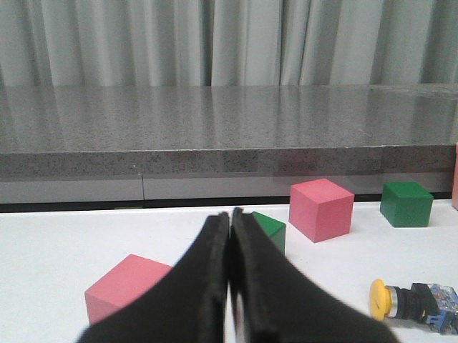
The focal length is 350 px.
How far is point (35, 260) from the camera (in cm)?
43.9
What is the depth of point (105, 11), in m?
1.029
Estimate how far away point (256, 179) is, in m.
0.562
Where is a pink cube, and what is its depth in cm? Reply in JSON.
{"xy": [322, 205], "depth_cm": 45.3}
